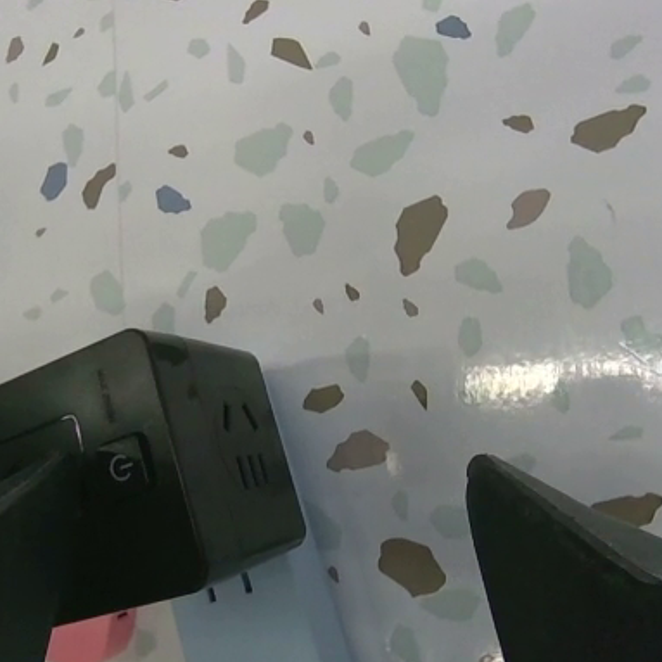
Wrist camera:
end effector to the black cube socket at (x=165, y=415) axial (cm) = 0.8
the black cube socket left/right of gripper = left
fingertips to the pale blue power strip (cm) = 7.6
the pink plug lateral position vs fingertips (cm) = left by 6.7
